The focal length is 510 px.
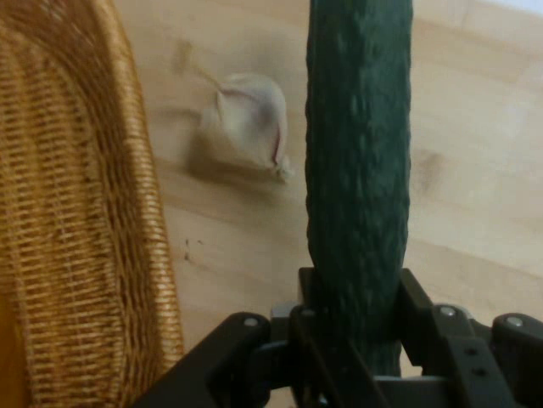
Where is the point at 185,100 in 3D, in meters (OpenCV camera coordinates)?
(-0.046, -0.055, 0.274)

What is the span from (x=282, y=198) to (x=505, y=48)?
0.139 metres

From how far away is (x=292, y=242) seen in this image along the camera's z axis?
0.871 feet

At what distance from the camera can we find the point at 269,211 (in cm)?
26.8

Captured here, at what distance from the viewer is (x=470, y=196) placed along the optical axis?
0.265 metres

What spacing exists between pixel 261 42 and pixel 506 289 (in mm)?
179

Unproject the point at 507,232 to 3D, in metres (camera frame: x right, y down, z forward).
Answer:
(0.120, 0.015, 0.263)

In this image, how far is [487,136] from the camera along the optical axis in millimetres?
267

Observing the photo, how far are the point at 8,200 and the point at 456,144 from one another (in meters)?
0.225

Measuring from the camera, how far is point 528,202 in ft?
0.864

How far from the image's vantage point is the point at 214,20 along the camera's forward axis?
275 mm

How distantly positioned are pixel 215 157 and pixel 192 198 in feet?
0.081

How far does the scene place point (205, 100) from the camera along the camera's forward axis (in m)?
0.273

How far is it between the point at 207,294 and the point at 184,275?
15mm

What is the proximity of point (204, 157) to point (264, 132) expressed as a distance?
1.51 inches

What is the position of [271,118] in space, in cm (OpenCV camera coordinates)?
(0.0, -4.2, 25.3)

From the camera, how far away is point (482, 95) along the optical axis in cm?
26.9

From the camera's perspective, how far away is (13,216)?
24.8 centimetres
